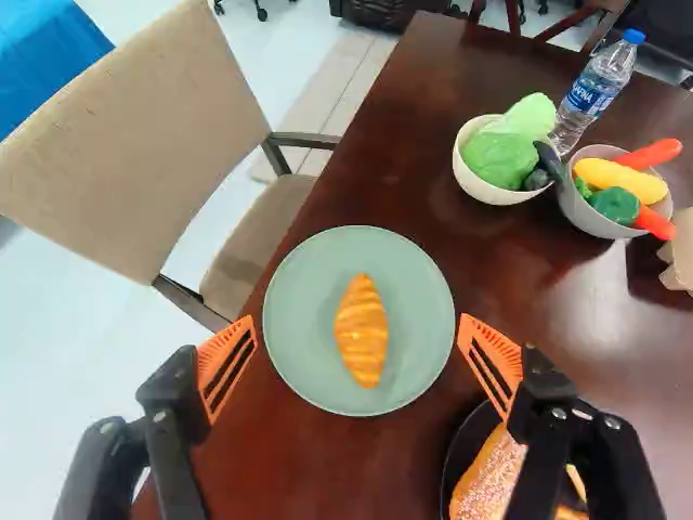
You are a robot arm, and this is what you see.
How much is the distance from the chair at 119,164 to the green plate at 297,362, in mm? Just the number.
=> 464
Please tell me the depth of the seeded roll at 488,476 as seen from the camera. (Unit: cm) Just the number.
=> 25.1
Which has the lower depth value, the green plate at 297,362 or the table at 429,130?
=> green plate
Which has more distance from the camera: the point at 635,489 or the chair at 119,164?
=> chair at 119,164
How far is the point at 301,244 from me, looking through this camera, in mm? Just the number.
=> 389
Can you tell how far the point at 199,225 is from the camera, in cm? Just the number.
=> 128.2
